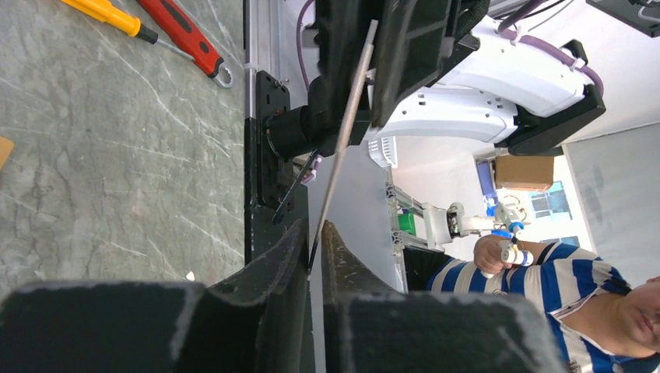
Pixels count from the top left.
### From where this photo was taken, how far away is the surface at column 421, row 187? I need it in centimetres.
About 252.5 cm

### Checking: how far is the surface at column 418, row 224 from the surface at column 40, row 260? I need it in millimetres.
About 925 mm

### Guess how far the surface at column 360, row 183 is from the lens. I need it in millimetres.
About 741 mm

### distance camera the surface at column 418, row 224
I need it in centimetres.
About 102.0 cm

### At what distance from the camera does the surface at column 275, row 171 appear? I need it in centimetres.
About 45.6 cm

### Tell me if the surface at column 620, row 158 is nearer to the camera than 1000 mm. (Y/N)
N

